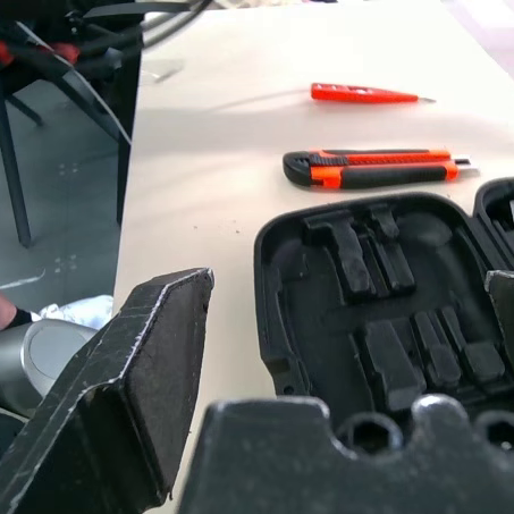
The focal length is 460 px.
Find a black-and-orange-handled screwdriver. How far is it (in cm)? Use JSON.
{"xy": [330, 169], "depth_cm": 34.5}
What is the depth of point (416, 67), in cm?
48.5
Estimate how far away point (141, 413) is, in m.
0.06
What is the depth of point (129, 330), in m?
0.07
